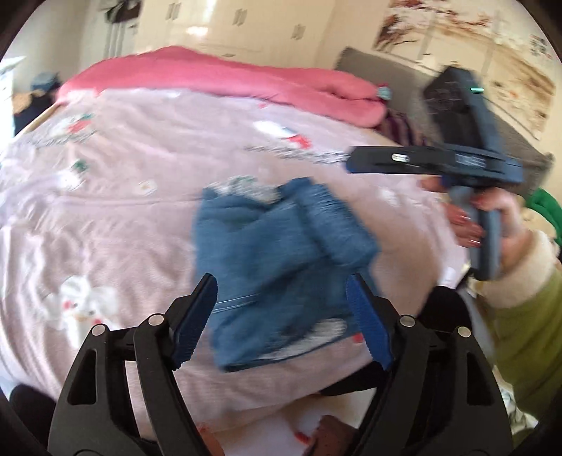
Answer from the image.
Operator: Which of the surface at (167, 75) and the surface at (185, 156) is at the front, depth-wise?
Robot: The surface at (185, 156)
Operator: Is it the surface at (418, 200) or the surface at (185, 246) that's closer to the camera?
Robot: The surface at (185, 246)
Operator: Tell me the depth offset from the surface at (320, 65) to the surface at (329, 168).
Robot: -193.0 centimetres
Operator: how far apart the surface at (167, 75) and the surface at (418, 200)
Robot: 89.2 centimetres
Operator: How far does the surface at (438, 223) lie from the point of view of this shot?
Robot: 42.0 centimetres
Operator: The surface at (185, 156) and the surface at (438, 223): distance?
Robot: 56.6 centimetres
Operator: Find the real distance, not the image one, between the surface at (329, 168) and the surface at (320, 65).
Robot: 288.5 centimetres
